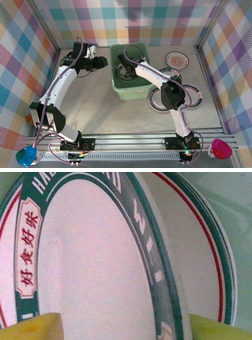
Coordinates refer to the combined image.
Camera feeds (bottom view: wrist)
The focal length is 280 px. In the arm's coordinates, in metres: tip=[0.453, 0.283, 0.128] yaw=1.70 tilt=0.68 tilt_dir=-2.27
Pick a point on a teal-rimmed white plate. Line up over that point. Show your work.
Teal-rimmed white plate: pixel (95, 285)
Spot straight below the gripper: (127, 321)
Offset right in the picture ≈ -0.017 m
Offset up in the picture ≈ 0.010 m
Picture right, in the arm's axes = (cos(yaw), sin(yaw)) = (cos(1.70), sin(1.70)) = (-0.129, 0.992)
Picture up, in the arm's axes = (-sin(yaw), cos(yaw)) = (-0.992, -0.129)
Move = offset right * picture right + offset up * picture up = -0.017 * (-0.129, 0.992) + 0.010 * (-0.992, -0.129) = (-0.008, -0.018) m
New position = tip + move = (0.453, 0.283) + (-0.008, -0.018) = (0.445, 0.265) m
Length of the move = sqrt((-0.008)^2 + (-0.018)^2) = 0.01970 m
Lined up already (within 0.02 m)? 0.01970 < 0.02, so yes
